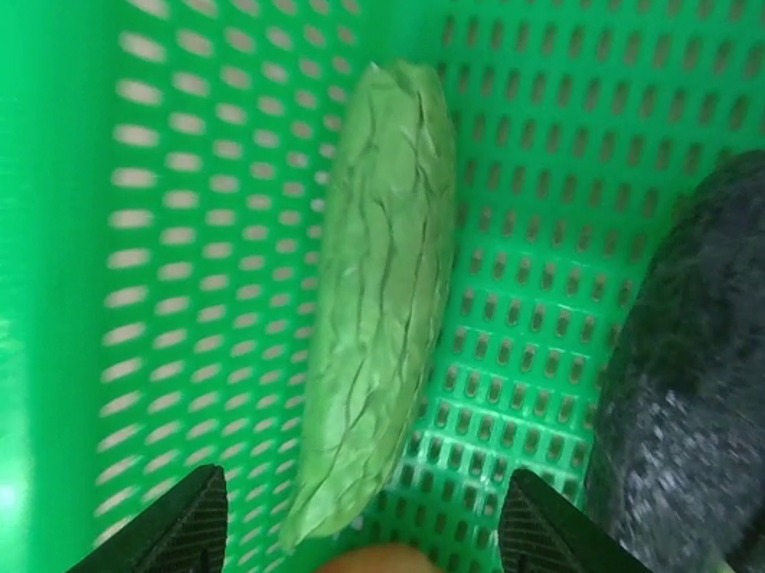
<question>In the real world, how long is the ridged green toy cucumber @ (379, 282) in inches?</question>
<answer>4.8 in.</answer>
<question>What is the Euclidean distance between the ridged green toy cucumber @ (379, 282) and the dark speckled eggplant @ (726, 382) in inches?</question>
<answer>3.0 in.</answer>
<question>Would the ridged green toy cucumber @ (379, 282) go between two walls 0.61 in apart?</question>
<answer>No.</answer>
